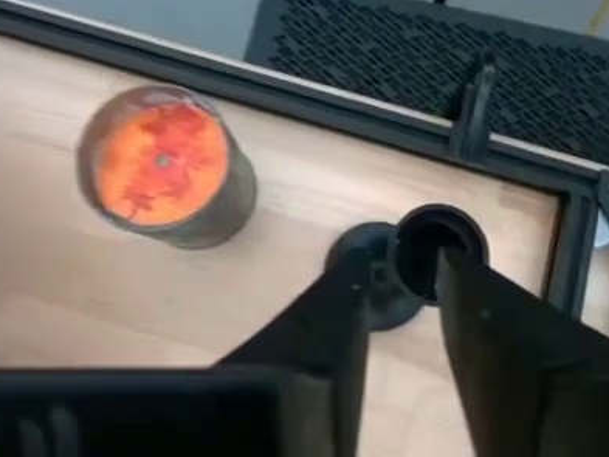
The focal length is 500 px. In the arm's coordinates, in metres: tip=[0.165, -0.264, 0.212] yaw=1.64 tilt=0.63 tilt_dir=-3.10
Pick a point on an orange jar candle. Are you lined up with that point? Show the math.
Orange jar candle: pixel (165, 171)
Going straight down, the gripper lands at: (363, 302)
Gap right in the picture ~ -0.105 m
Gap up in the picture ~ 0.063 m
Picture right, in the arm's axes = (cos(yaw), sin(yaw)) = (cos(1.64), sin(1.64)) = (-0.069, 0.998)
Picture up, in the arm's axes = (-sin(yaw), cos(yaw)) = (-0.998, -0.069)
Move = gap right * picture right + gap up * picture up = -0.105 * (-0.069, 0.998) + 0.063 * (-0.998, -0.069) = (-0.056, -0.109) m
New position = tip + move = (0.165, -0.264) + (-0.056, -0.109) = (0.109, -0.373) m
Length of the move = sqrt((-0.056)**2 + (-0.109)**2) = 0.123 m
Lined up (within 0.02 m)? 0.123 >= 0.02, so no
